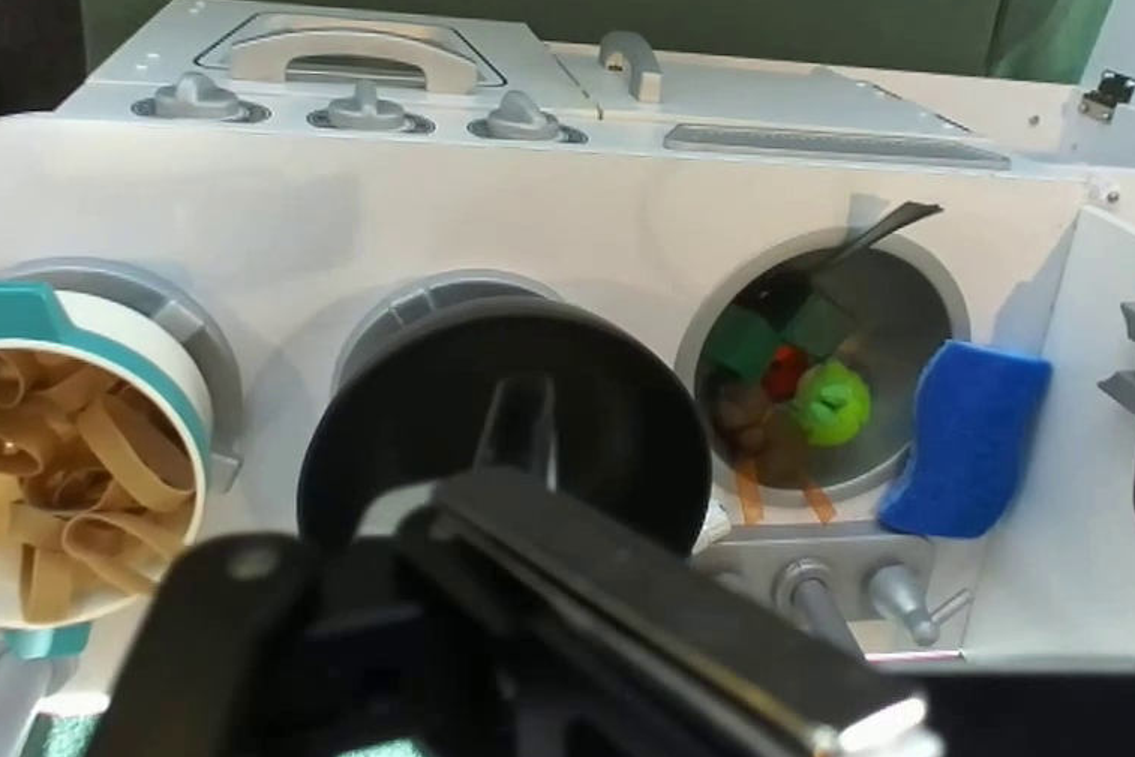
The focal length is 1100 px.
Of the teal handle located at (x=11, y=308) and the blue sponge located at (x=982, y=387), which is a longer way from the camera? The blue sponge
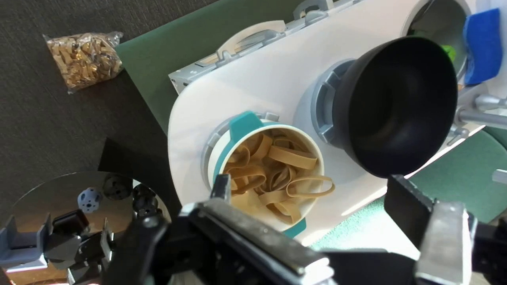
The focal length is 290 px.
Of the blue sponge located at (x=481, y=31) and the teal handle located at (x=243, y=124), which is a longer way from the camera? The blue sponge
